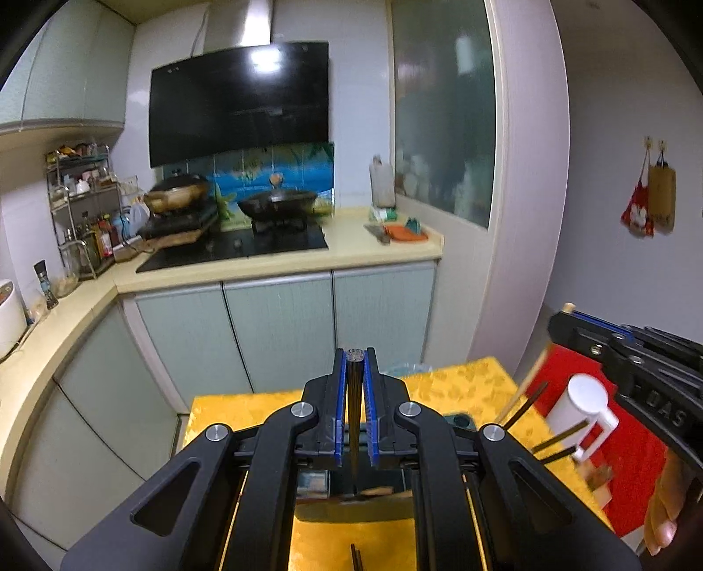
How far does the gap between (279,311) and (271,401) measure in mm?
459

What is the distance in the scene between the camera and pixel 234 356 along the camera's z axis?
3.084ft

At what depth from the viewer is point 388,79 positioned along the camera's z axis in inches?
41.96

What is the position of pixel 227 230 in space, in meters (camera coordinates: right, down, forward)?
(-0.577, -0.286, 1.152)

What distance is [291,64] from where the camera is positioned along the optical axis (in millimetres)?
843

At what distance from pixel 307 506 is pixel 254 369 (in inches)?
33.04

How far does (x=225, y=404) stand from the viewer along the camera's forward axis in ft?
1.483

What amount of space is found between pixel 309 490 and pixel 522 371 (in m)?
1.576

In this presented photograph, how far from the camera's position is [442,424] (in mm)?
69

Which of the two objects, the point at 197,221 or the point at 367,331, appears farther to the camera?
the point at 367,331

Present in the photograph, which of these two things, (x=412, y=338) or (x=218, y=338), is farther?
(x=412, y=338)

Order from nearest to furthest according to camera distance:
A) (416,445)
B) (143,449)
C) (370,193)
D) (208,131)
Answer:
(416,445)
(143,449)
(208,131)
(370,193)

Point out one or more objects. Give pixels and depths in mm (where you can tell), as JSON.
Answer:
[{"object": "dark utensil holder", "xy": [351, 504], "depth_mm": 214}, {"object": "yellow table", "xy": [246, 408], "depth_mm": 450}, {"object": "dark chopstick", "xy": [353, 421]}]

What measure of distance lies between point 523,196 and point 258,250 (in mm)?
853

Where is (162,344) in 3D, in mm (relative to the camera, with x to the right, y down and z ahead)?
(-727, 202, 848)

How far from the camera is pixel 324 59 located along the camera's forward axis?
860 millimetres

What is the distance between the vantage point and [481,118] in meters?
0.570

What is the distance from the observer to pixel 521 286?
2.411ft
